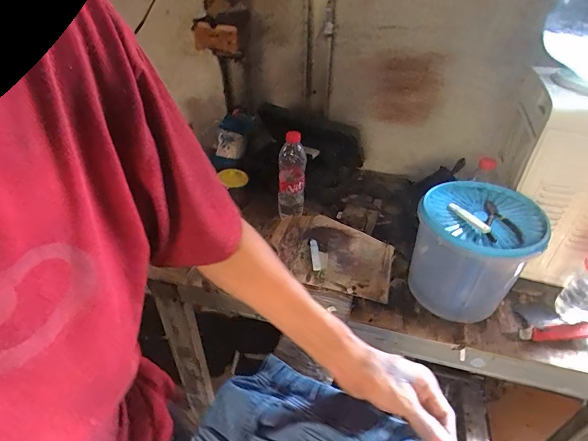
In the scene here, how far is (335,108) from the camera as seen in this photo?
1.13m

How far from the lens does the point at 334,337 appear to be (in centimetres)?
40.9

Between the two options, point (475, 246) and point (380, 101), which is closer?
point (475, 246)

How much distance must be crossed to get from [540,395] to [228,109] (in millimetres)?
1345

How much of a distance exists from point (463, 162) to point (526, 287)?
33.3cm

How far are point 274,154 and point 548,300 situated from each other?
0.75m

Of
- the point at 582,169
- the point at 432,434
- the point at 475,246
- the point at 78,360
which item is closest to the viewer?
the point at 78,360

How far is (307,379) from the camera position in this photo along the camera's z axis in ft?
1.59

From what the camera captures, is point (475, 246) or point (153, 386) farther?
point (475, 246)

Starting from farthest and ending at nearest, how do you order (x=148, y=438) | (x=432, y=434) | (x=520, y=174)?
(x=520, y=174)
(x=148, y=438)
(x=432, y=434)

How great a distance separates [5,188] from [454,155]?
103.6 centimetres

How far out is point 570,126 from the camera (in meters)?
0.56

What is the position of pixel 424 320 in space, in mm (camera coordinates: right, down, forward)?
(239, 182, 663)

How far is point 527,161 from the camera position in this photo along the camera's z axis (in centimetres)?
66.1

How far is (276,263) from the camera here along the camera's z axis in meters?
0.44

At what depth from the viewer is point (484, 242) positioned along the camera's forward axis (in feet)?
1.82

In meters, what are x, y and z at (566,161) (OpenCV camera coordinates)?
(0.460, -0.100, 0.613)

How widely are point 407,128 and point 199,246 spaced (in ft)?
2.79

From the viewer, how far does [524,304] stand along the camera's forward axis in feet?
2.41

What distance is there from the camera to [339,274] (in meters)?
0.67

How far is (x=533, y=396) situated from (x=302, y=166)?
43.47 inches

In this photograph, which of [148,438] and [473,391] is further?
[473,391]

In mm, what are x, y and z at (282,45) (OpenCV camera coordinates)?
(-32, -467, 969)
